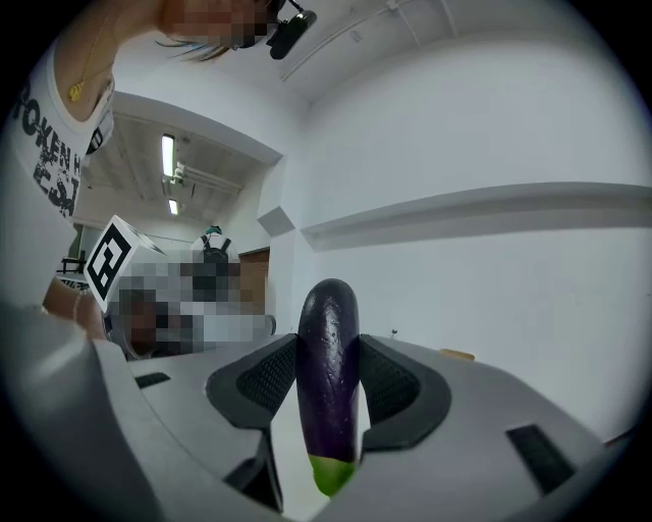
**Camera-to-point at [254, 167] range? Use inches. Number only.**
101.3

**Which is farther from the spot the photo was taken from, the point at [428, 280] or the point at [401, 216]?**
point at [401, 216]

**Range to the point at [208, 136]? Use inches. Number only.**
34.2

